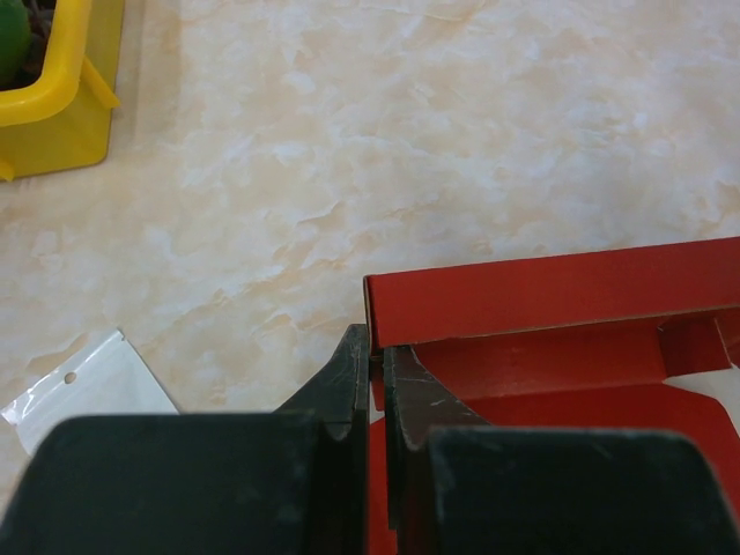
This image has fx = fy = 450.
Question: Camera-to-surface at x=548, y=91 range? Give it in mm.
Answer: roughly 276 mm

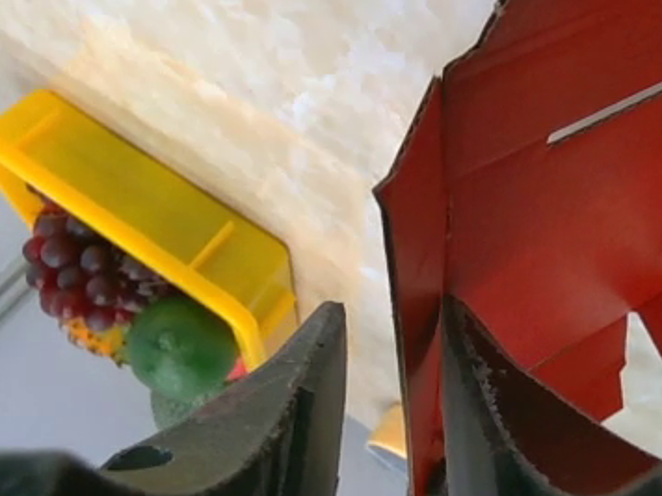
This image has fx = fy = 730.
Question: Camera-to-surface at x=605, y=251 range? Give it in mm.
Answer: roughly 174 mm

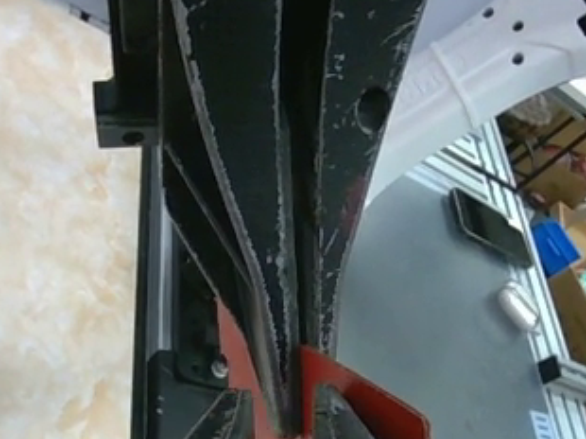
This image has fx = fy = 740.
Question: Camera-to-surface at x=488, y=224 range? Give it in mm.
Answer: roughly 960 mm

